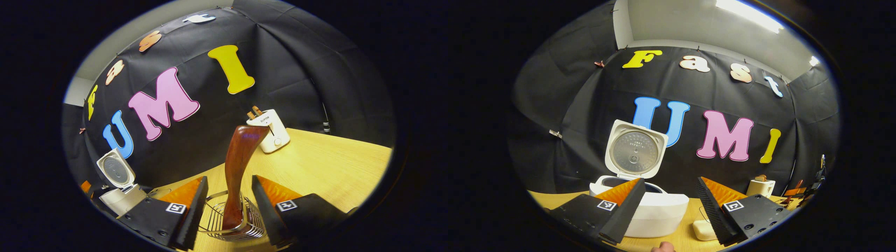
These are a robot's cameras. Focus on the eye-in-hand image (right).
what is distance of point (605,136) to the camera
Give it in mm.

Looks like 608 millimeters.

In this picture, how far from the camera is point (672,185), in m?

Maybe 0.57 meters.

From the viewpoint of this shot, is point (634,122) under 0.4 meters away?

no

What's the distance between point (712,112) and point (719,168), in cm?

They're about 37 centimeters apart.

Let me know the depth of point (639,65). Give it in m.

0.74 meters.

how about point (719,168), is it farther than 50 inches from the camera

no

